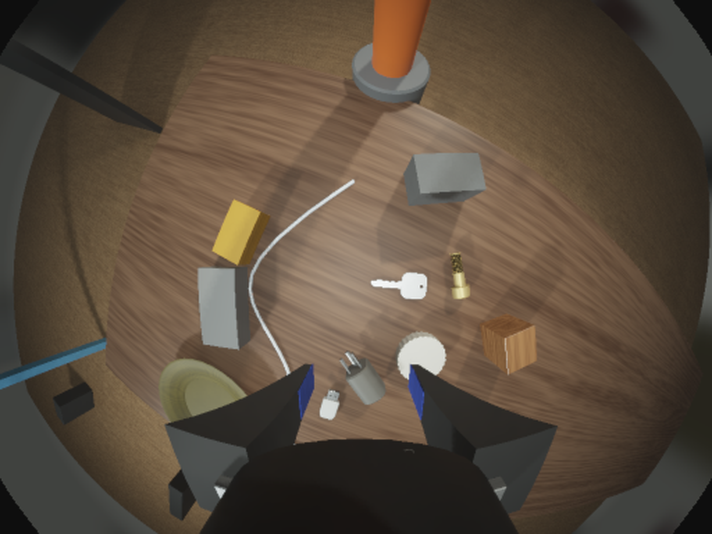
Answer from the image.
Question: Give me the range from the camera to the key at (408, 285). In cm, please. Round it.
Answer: ~25 centimeters

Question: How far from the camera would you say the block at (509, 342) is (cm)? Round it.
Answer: ~20 centimeters

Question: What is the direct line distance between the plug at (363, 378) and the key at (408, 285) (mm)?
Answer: ~100 millimeters

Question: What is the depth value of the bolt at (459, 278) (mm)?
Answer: ~238 millimeters

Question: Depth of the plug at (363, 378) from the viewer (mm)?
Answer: ~223 millimeters

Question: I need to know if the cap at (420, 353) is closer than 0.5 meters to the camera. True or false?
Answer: True

